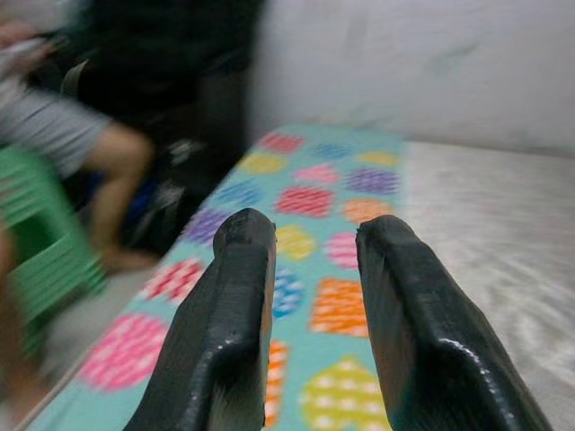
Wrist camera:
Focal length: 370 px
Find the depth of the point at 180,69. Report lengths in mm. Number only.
1011
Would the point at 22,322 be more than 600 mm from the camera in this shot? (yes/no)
yes
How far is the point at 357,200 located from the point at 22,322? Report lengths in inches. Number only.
34.2
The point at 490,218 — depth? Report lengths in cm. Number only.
86.5
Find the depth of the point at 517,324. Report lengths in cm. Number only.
58.8
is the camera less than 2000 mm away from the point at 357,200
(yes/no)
yes
